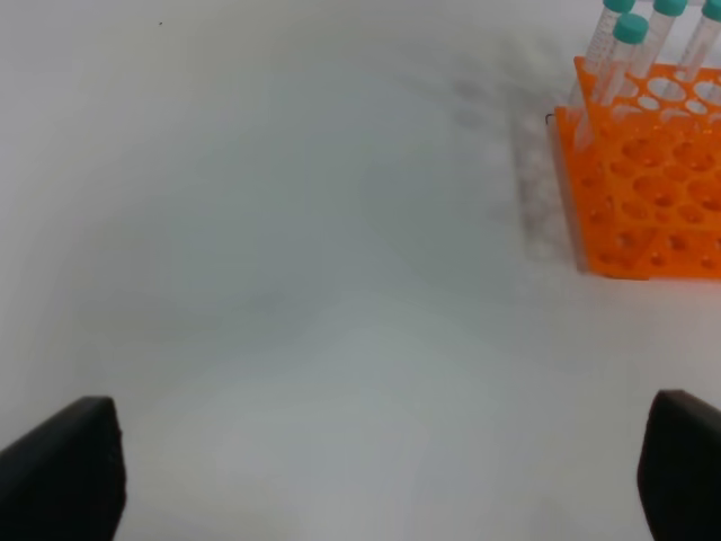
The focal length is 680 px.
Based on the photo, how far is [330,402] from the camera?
0.396 meters

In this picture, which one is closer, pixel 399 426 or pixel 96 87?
pixel 399 426

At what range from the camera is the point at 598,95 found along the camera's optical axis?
1.656 ft

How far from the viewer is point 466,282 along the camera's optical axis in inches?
18.21

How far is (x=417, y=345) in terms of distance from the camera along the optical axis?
427 mm

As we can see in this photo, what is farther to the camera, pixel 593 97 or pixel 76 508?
pixel 593 97

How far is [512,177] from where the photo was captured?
0.531 m

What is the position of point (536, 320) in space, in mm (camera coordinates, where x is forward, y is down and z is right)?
(449, 30, 112)

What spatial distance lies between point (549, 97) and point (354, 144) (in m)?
0.189

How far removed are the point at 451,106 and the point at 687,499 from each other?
49.9 centimetres

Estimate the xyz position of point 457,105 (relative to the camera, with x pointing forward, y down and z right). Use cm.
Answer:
(57.9, -14.3, 7.7)

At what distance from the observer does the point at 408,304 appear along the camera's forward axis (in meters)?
0.445

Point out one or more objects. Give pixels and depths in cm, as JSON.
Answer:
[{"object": "rack", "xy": [648, 192], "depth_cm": 45.9}]

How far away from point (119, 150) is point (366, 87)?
20.7 centimetres

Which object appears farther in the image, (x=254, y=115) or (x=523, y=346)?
(x=254, y=115)

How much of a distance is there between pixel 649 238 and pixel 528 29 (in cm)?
30.7

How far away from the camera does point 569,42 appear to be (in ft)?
2.157

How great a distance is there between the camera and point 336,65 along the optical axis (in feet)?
1.941
